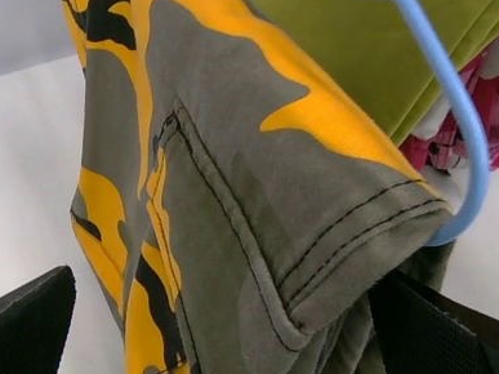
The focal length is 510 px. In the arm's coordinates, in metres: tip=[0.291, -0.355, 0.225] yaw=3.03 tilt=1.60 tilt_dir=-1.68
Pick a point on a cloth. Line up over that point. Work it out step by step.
Cloth: at (244, 203)
Going straight down, the gripper lands at: (218, 279)
Gap right in the image: about 0.007 m
Gap up in the image: about 0.010 m
Image right, in the arm's axes = (cos(yaw), sin(yaw)) = (cos(3.03), sin(3.03)) = (-0.994, 0.111)
Image up, in the arm's axes = (-sin(yaw), cos(yaw)) = (-0.111, -0.994)
Move = gap right * image right + gap up * image up = 0.007 * (-0.994, 0.111) + 0.010 * (-0.111, -0.994) = (-0.008, -0.009) m
Goal = tip + move = (0.291, -0.355) + (-0.008, -0.009) = (0.283, -0.364) m
Length of the move = sqrt((-0.008)^2 + (-0.009)^2) = 0.012 m
Lined up to begin with (within 0.02 m)? 0.012 < 0.02, so yes
